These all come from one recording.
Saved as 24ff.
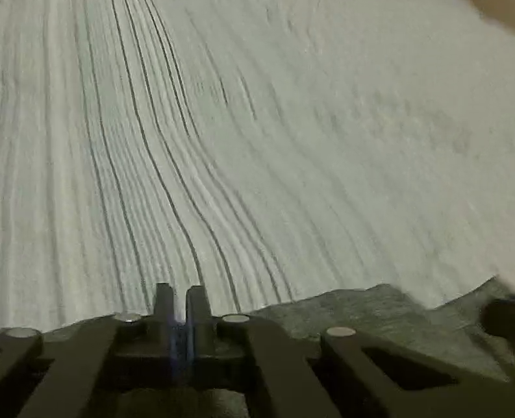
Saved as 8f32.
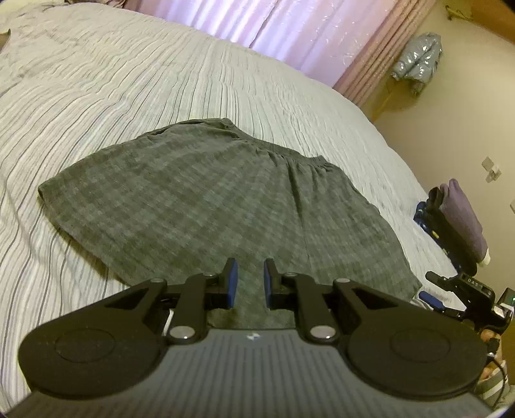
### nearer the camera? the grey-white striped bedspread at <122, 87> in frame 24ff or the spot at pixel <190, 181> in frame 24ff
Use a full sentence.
Looking at the grey-white striped bedspread at <122, 87> in frame 24ff and the spot at pixel <190, 181> in frame 24ff, what sits nearer the lens is the spot at pixel <190, 181> in frame 24ff.

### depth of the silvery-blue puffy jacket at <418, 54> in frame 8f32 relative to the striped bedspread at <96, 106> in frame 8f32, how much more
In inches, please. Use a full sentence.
From the viewpoint, the silvery-blue puffy jacket at <418, 54> in frame 8f32 is farther than the striped bedspread at <96, 106> in frame 8f32 by approximately 42.2 in.

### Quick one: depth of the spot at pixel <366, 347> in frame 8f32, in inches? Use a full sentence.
The picture puts the spot at pixel <366, 347> in frame 8f32 at a depth of 2.0 in.

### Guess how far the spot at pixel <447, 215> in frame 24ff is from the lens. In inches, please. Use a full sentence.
The spot at pixel <447, 215> in frame 24ff lies at roughly 13.4 in from the camera.

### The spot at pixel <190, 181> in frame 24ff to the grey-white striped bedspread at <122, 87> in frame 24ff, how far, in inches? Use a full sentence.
The actual distance between the spot at pixel <190, 181> in frame 24ff and the grey-white striped bedspread at <122, 87> in frame 24ff is close to 4.2 in.

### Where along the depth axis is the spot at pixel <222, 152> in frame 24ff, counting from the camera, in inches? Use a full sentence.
The camera sees the spot at pixel <222, 152> in frame 24ff at a depth of 12.2 in.

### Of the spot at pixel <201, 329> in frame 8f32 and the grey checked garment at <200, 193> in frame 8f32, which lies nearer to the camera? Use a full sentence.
Of the grey checked garment at <200, 193> in frame 8f32 and the spot at pixel <201, 329> in frame 8f32, the one nearer the lens is the spot at pixel <201, 329> in frame 8f32.

